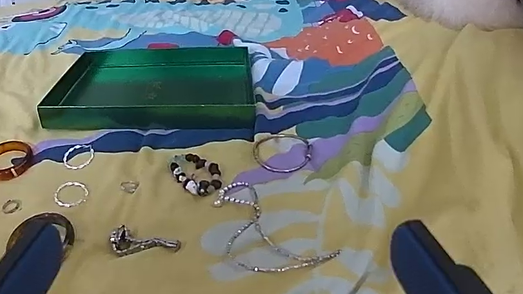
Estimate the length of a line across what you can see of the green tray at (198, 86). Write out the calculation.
Actual span ~ 31.3 cm
Edge pixels: (54, 86), (252, 90)
Span in the image = sqrt((252 - 54)**2 + (90 - 86)**2) = 198 px
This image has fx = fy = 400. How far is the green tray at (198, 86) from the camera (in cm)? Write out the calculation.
Depth = focal length * actual span / span in the image = 400 * 31.3 / 198 = 63.2 cm
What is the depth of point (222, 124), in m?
0.51
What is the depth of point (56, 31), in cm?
94.0
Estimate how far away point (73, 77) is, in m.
0.64
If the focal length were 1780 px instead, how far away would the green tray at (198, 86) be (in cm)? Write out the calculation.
Depth = focal length * actual span / span in the image = 1780 * 31.3 / 198 = 281.4 cm
